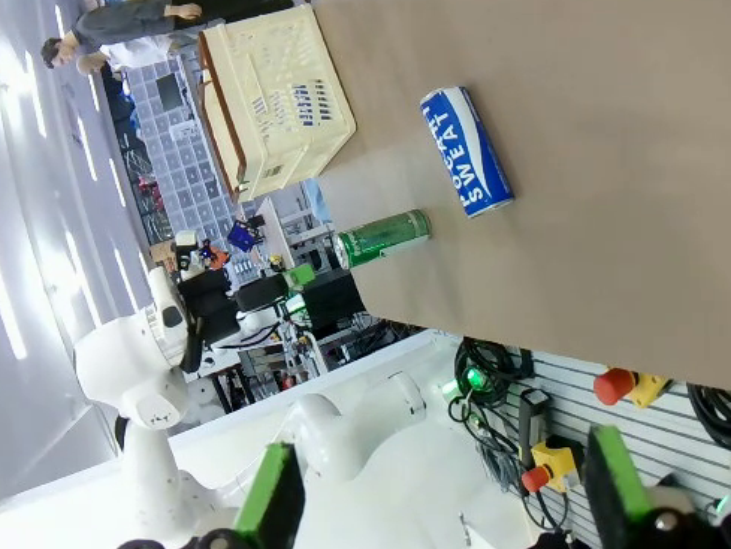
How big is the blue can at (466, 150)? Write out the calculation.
True span ~ 12.7 cm
Opposite edges: (440, 90), (491, 208)
Span in the image = sqrt((491 - 440)**2 + (208 - 90)**2) = 129 px
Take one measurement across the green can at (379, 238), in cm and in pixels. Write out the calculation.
True span ~ 13.3 cm
Opposite edges: (336, 253), (428, 222)
Span in the image = sqrt((428 - 336)**2 + (253 - 222)**2) = 97 px
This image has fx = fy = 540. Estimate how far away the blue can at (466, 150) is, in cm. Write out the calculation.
Depth = focal length * true span / span in the image = 540 * 12.7 / 129 = 53.2 cm
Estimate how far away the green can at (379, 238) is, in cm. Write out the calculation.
Depth = focal length * true span / span in the image = 540 * 13.3 / 97 = 74.0 cm
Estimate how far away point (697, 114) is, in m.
0.301
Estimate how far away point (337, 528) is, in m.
1.732
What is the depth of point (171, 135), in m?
4.316
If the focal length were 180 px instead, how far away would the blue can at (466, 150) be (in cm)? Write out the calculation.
Depth = focal length * true span / span in the image = 180 * 12.7 / 129 = 17.7 cm
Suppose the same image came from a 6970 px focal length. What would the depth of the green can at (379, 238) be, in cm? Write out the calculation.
Depth = focal length * true span / span in the image = 6970 * 13.3 / 97 = 955.7 cm
